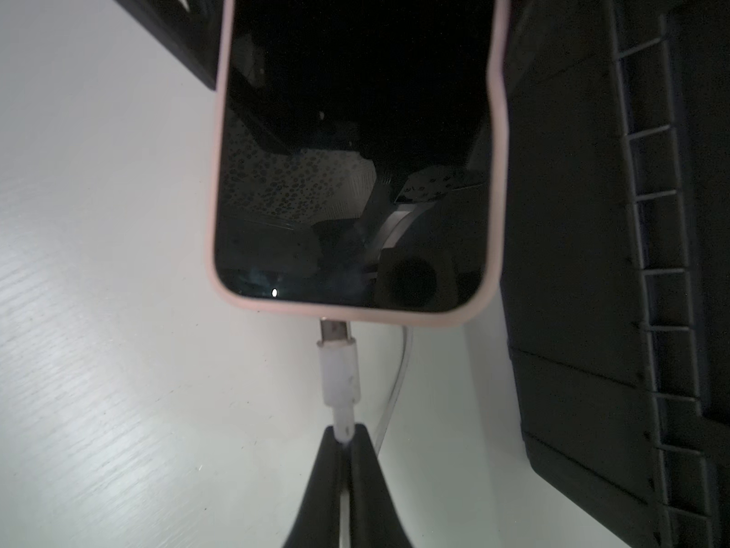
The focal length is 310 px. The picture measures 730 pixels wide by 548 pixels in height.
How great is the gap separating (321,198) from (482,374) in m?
0.230

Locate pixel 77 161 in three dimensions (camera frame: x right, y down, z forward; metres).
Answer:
(-0.137, -0.050, 0.134)

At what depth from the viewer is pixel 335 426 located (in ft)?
0.274

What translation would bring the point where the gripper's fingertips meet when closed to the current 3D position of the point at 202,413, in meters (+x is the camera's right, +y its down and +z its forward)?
(-0.083, 0.023, 0.068)

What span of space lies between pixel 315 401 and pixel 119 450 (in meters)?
0.104

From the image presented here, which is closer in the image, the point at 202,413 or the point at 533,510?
the point at 202,413

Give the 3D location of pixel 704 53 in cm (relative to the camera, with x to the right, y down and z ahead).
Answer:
(13.4, -8.2, 13.1)

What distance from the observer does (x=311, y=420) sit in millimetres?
193

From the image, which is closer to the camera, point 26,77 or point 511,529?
point 26,77

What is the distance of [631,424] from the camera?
0.618ft

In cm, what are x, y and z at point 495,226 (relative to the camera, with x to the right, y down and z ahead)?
(2.9, -1.0, 7.1)

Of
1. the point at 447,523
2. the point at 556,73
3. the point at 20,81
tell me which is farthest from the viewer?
the point at 447,523

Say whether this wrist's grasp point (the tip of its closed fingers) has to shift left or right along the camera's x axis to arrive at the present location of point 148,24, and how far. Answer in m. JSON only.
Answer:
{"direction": "left", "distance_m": 0.042}

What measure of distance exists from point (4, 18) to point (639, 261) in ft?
1.006

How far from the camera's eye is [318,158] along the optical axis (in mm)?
79

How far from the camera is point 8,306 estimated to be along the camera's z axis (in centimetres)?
12.5

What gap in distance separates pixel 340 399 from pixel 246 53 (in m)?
0.086

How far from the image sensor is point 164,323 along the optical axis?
0.154 metres

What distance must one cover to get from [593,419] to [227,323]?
23.5cm

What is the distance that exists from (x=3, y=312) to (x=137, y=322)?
0.051 metres

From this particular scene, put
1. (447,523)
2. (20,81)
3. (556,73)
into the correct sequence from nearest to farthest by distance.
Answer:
(20,81) → (556,73) → (447,523)

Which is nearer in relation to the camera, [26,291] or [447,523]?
[26,291]

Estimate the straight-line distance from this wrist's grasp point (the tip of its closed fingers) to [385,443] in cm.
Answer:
14.0

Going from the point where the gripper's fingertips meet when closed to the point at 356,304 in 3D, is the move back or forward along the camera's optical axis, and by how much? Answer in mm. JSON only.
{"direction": "back", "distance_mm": 22}

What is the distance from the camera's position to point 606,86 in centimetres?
15.4

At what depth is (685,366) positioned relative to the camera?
0.157 metres

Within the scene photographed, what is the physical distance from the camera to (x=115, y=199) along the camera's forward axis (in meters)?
0.142
